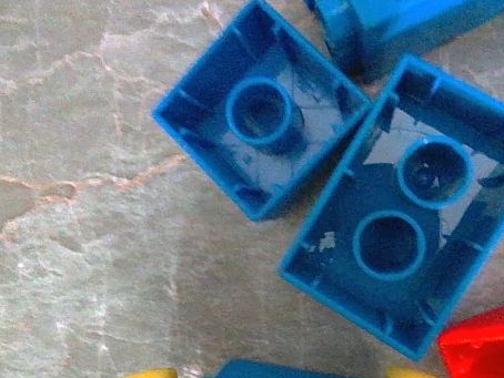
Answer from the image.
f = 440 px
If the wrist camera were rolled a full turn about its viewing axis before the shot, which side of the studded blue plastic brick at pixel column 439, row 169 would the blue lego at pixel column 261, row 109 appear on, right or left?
left
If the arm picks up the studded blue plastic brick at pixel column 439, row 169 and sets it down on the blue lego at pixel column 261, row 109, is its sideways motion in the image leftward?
yes
